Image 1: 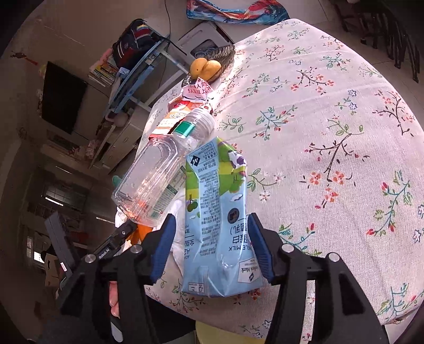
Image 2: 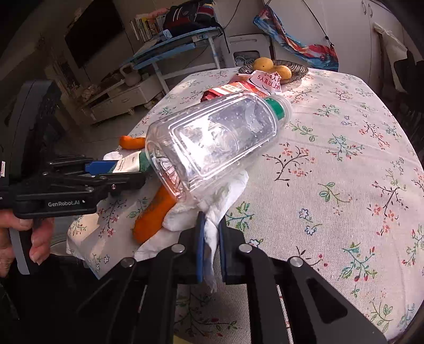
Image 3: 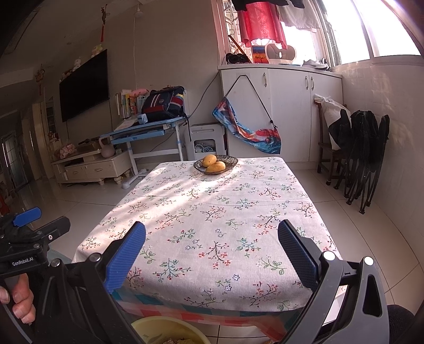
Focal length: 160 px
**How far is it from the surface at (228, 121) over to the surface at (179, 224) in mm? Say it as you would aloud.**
One thousand one hundred forty-eight millimetres.

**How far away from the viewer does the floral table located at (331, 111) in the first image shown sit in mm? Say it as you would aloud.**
One hundred twelve millimetres.

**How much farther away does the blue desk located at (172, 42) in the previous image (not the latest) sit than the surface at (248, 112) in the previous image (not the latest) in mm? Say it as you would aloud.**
Six hundred forty-three millimetres.

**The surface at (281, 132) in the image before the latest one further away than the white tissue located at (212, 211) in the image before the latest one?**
Yes.

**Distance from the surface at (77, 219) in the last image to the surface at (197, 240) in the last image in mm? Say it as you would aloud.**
One thousand four hundred seventeen millimetres.

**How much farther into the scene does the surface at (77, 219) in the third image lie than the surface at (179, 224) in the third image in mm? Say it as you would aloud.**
Seven hundred twenty-five millimetres.

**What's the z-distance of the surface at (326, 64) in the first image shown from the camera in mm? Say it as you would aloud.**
One hundred twenty-four millimetres.

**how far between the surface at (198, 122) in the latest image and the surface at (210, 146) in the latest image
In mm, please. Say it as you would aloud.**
Three hundred thirty-one millimetres.

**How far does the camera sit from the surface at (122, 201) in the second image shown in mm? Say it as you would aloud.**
One hundred seventy-one millimetres.

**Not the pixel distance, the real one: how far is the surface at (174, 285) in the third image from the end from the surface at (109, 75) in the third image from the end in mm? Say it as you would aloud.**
One thousand six hundred ninety-four millimetres.

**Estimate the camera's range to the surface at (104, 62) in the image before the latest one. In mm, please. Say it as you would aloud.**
One thousand three hundred seventy-three millimetres.

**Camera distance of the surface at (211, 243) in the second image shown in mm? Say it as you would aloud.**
Ninety-six millimetres.

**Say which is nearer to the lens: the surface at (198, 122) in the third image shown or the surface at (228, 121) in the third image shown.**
The surface at (228, 121) in the third image shown.

